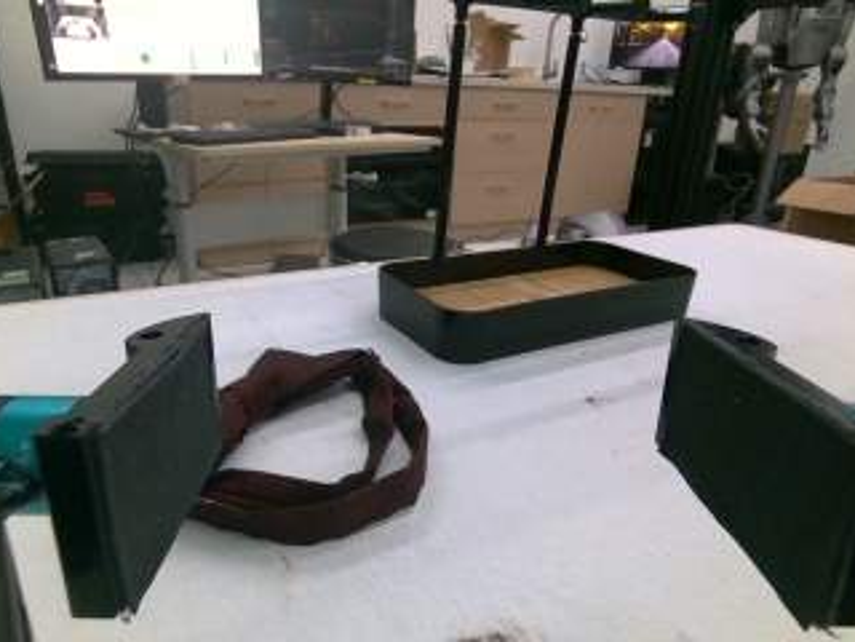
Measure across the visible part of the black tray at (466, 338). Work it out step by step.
True size ≈ 19.9 cm
Opposite edges: (386, 318), (694, 283)
Apparent size = √((694 − 386)² + (318 − 283)²) = 310 px
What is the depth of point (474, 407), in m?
0.269
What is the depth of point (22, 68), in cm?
251.4
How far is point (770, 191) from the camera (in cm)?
309.7
